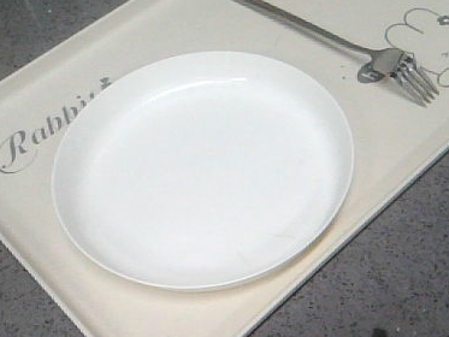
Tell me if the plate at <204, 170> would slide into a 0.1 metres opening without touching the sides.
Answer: No.
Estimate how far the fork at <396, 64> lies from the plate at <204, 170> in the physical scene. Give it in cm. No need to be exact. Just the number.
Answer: 15
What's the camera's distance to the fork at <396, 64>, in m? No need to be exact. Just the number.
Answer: 0.41
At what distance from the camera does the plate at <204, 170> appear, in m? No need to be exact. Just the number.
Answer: 0.38
